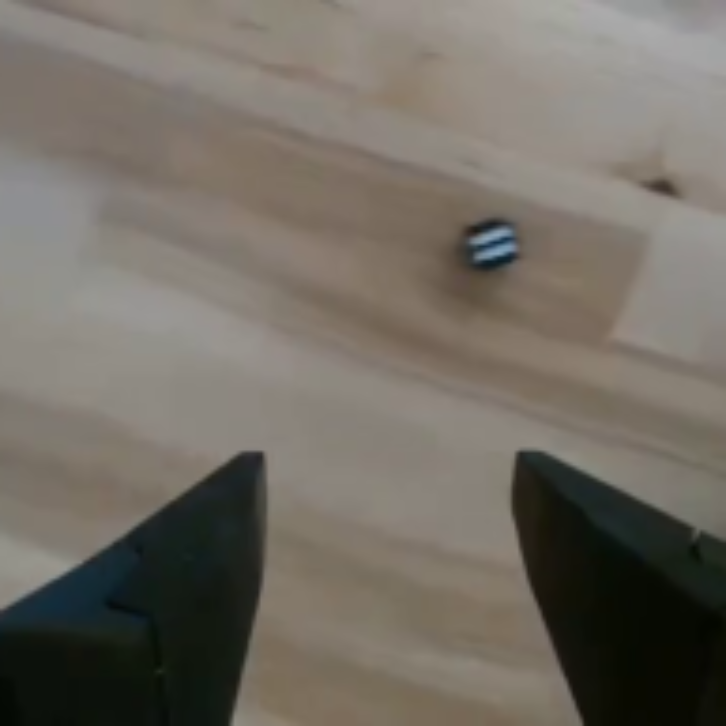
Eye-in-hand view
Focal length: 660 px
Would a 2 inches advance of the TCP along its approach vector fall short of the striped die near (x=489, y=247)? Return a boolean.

True

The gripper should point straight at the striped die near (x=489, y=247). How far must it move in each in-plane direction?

Right: 1.4 inches / up: 0.7 inches

